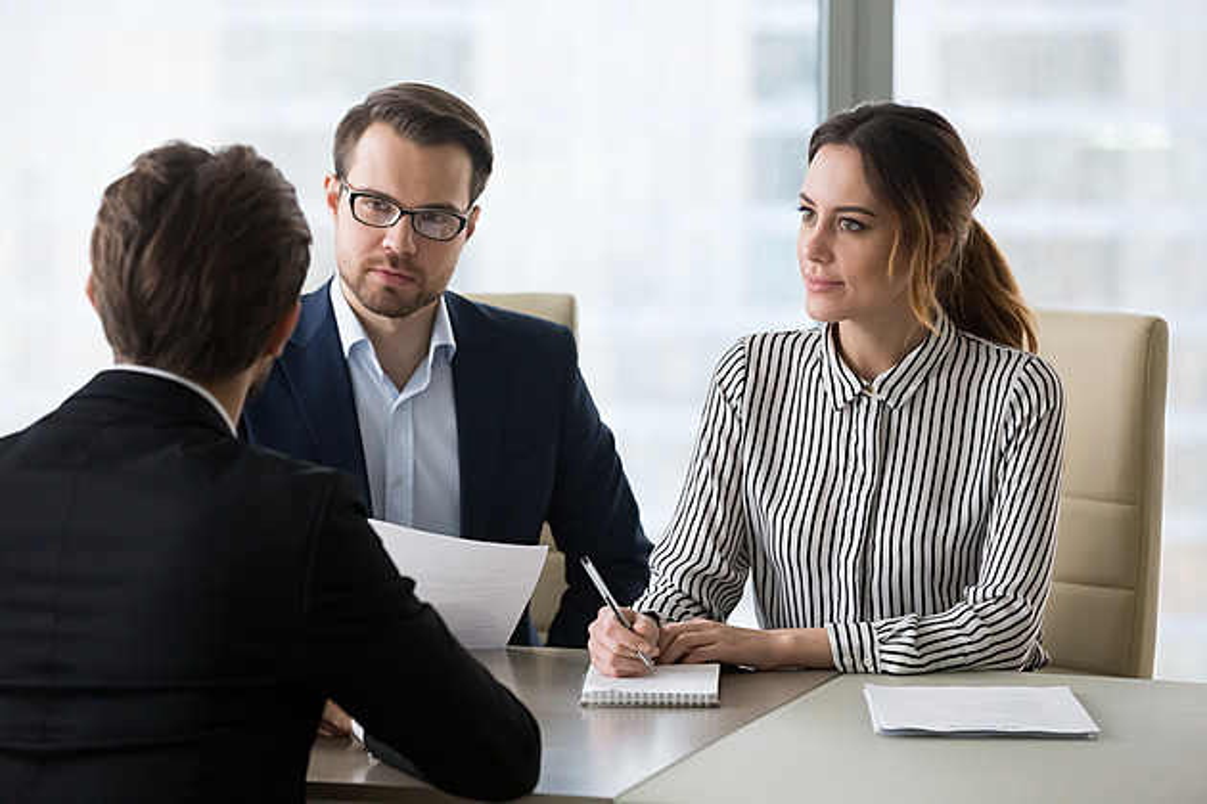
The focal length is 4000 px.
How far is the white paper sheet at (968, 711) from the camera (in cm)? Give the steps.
Edge pixels: (868, 710), (1088, 713)
True size ≈ 21.9 cm
Size in the image = √((1088 − 868)² + (713 − 710)²) = 220 px
Depth = focal length × true size ÷ size in the image = 4000 × 21.9 ÷ 220 = 398.2 cm
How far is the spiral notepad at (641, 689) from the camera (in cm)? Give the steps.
Edge pixels: (582, 685), (720, 685)
True size ≈ 13.9 cm
Size in the image = 720 − 582 = 138 px
Depth = focal length × true size ÷ size in the image = 4000 × 13.9 ÷ 138 = 402.9 cm
